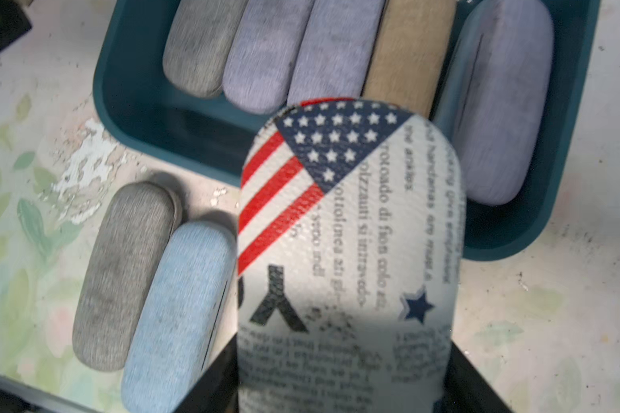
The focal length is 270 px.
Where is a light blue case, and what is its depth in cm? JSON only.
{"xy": [174, 336], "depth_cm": 22.5}
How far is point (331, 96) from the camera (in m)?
0.23
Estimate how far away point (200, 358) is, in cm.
22.9
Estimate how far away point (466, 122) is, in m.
0.20
